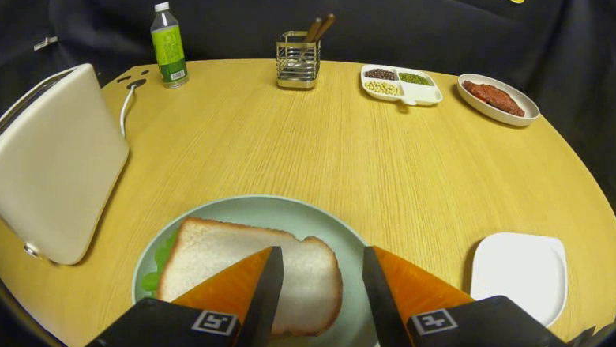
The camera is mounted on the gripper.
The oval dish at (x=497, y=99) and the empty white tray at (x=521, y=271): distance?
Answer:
42.4 centimetres
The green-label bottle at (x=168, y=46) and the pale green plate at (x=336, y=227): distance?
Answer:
50.8 centimetres
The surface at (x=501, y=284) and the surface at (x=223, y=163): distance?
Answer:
35.7 centimetres
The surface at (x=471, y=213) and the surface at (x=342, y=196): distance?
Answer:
15.6 centimetres
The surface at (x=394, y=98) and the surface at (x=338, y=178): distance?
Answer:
22.4 centimetres
